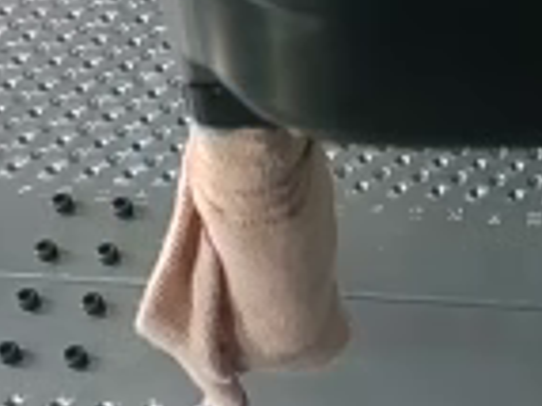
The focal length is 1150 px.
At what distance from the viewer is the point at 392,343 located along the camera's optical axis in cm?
52.9

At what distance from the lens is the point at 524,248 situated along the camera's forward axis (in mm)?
559

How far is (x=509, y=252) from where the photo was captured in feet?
1.834

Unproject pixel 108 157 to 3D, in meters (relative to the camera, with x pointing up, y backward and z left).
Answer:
(0.024, -0.626, 0.085)

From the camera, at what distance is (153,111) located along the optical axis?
0.647 meters

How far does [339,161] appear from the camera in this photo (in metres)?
0.611

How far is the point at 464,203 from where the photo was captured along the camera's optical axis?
0.583 meters

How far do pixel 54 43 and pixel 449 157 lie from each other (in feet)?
0.793

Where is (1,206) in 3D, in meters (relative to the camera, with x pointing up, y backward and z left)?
(-0.002, -0.608, 0.135)

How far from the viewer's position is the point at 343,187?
598 mm

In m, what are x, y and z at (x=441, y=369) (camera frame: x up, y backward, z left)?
(-0.076, -0.517, -0.077)

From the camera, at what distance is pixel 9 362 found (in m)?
0.543

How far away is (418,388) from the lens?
512 millimetres
